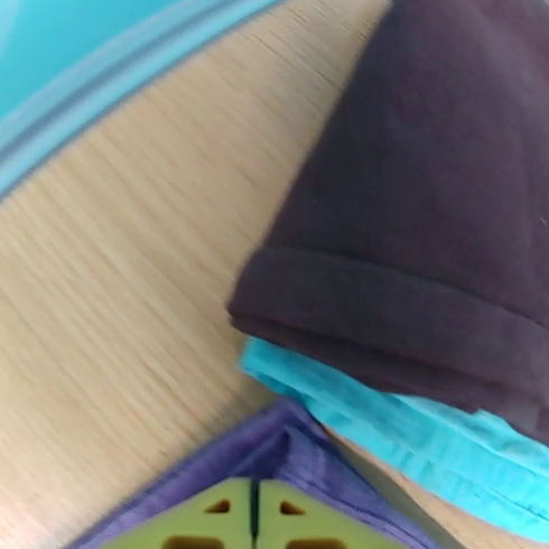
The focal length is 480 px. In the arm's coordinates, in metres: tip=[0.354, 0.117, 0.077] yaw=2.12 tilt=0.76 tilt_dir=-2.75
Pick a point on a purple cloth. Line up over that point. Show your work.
Purple cloth: pixel (281, 445)
Spot straight below the gripper: (236, 462)
Offset right in the image: about 0.016 m
Offset up in the image: about 0.005 m
Image right, in the arm's axes = (cos(yaw), sin(yaw)) = (cos(2.12), sin(2.12)) = (-0.522, 0.853)
Image up, in the arm's axes = (-sin(yaw), cos(yaw)) = (-0.853, -0.522)
Move = offset right * image right + offset up * image up = 0.016 * (-0.522, 0.853) + 0.005 * (-0.853, -0.522) = (-0.013, 0.011) m
Target = tip + move = (0.354, 0.117) + (-0.013, 0.011) = (0.341, 0.128) m
Length of the move = sqrt((-0.013)^2 + 0.011^2) = 0.017 m
Lined up before moving (within 0.02 m)? 0.017 < 0.02, so yes
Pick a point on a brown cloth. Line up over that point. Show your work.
Brown cloth: pixel (500, 239)
Spot straight below the gripper: (236, 462)
Offset right in the image: about 0.072 m
Offset up in the image: about 0.066 m
Image right, in the arm's axes = (cos(yaw), sin(yaw)) = (cos(2.12), sin(2.12)) = (-0.522, 0.853)
Image up, in the arm's axes = (-sin(yaw), cos(yaw)) = (-0.853, -0.522)
Move = offset right * image right + offset up * image up = 0.072 * (-0.522, 0.853) + 0.066 * (-0.853, -0.522) = (-0.094, 0.027) m
Target = tip + move = (0.354, 0.117) + (-0.094, 0.027) = (0.260, 0.144) m
Length of the move = sqrt((-0.094)^2 + 0.027^2) = 0.098 m
Lined up before moving (within 0.02 m)? 0.098 >= 0.02, so no
